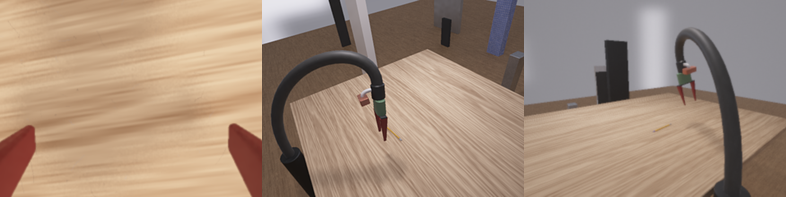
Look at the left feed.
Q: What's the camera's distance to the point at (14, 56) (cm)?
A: 32.7
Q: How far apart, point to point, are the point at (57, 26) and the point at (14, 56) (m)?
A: 0.039
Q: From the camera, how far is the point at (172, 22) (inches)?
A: 11.7
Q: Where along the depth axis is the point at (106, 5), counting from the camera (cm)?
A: 30.8
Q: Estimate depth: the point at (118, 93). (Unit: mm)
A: 311
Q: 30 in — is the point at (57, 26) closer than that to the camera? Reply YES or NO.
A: YES
